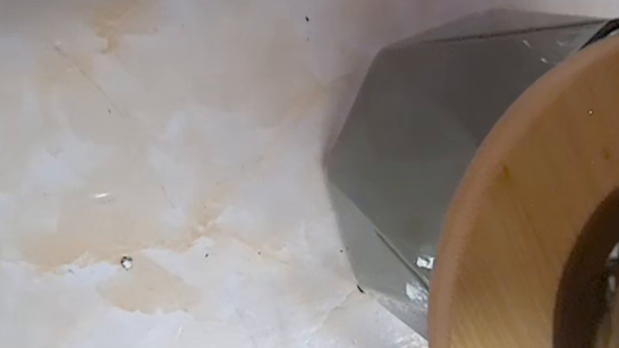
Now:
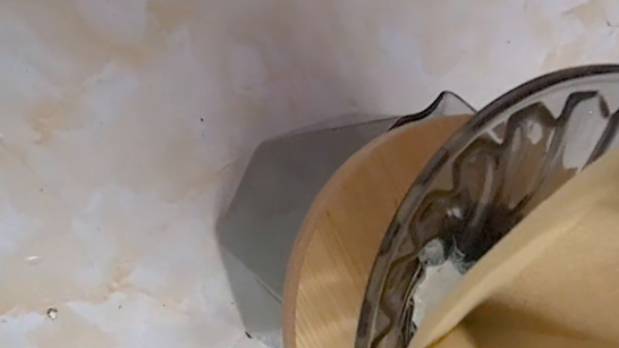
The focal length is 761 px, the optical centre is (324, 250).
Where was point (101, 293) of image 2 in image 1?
[184, 238]
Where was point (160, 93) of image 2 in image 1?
out of view
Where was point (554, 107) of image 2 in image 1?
out of view
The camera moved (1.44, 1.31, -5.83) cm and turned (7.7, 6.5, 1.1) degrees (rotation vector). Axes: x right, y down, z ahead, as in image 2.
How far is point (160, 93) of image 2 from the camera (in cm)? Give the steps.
In image 1: out of view, so can't triangulate
Depth ≈ 27.9 cm
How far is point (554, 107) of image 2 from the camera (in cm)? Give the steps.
In image 1: out of view, so can't triangulate
Depth ≈ 14.8 cm
